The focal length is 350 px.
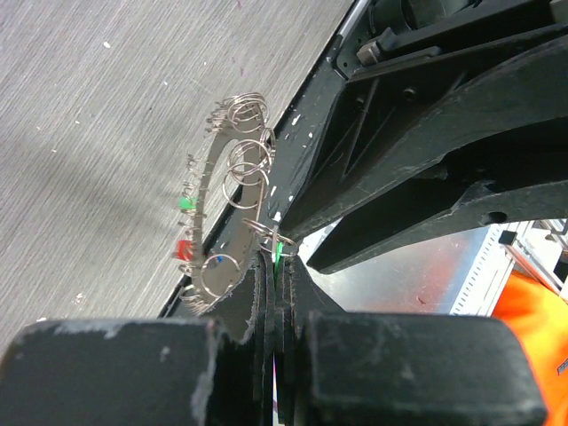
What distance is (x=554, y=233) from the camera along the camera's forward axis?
75.1cm

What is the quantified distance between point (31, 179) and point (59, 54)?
0.119m

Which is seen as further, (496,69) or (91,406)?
(496,69)

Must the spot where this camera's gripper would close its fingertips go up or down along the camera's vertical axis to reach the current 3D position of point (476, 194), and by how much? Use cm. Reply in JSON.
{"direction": "up", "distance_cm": 2.6}

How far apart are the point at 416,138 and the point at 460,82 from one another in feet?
0.074

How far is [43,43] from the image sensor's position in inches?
12.29

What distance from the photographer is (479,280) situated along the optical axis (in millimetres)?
671

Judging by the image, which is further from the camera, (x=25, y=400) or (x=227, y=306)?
(x=227, y=306)

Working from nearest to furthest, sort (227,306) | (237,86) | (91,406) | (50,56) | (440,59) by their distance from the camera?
(91,406)
(227,306)
(440,59)
(50,56)
(237,86)

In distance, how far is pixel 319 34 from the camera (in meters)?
0.441

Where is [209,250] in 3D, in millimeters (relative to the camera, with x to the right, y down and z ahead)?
(-89, 42, 413)

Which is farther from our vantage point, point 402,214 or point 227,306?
point 402,214

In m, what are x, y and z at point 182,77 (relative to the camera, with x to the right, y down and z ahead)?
(-0.110, -0.147, 0.371)

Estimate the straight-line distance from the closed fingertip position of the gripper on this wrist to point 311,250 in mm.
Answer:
331

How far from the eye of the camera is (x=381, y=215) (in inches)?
6.33

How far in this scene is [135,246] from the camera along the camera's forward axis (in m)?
0.372

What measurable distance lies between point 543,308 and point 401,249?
409mm

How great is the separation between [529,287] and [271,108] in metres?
0.678

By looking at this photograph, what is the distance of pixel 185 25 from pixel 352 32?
0.711 feet

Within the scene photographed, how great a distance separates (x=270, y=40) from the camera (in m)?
0.412

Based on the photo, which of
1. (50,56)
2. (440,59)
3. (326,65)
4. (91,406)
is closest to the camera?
(91,406)

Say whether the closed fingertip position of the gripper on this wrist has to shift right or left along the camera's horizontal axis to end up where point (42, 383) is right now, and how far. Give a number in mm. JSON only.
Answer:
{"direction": "left", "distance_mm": 17}

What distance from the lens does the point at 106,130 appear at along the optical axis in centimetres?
34.4

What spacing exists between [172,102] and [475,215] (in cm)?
32.6

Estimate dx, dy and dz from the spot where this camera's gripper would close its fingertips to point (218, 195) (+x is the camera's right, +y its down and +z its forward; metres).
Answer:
(-0.074, -0.041, 0.259)

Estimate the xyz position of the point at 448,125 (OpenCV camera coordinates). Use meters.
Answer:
(0.054, -0.030, 0.114)

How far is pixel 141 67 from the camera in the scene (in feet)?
1.154
